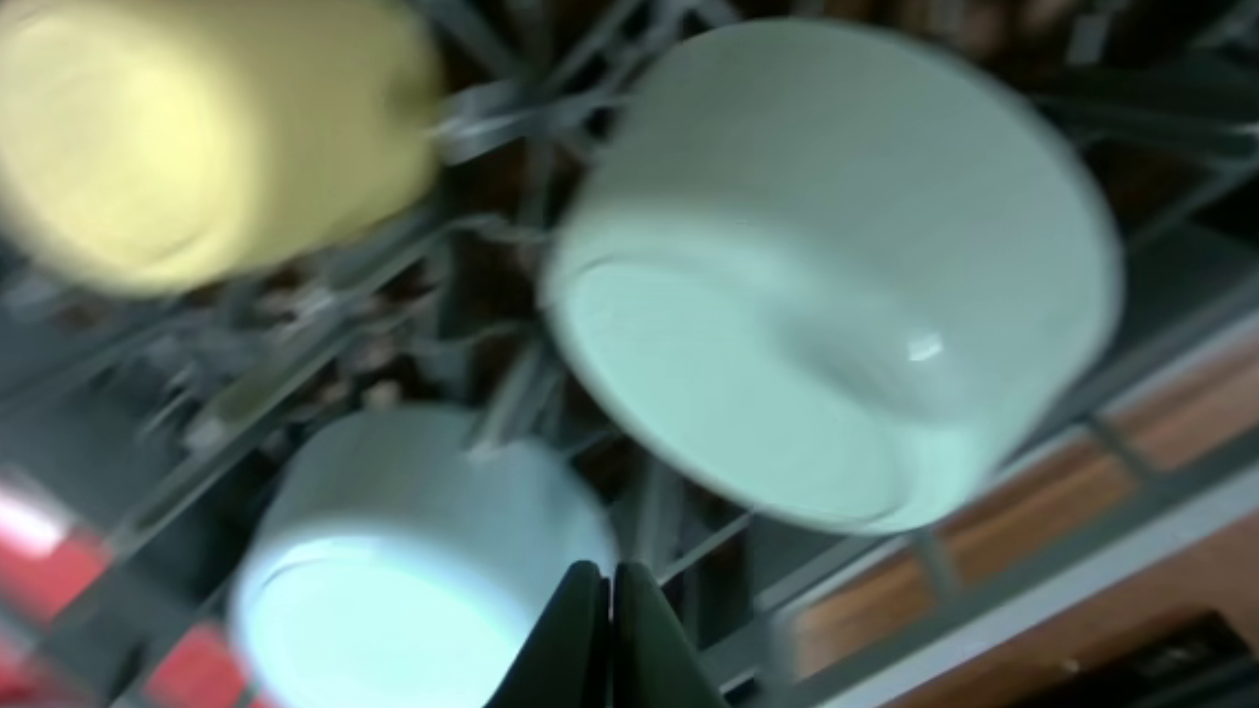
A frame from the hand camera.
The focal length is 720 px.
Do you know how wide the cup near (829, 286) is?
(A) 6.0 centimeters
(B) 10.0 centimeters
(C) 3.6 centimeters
B
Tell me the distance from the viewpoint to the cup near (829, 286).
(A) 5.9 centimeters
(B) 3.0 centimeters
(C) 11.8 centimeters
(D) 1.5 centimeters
C
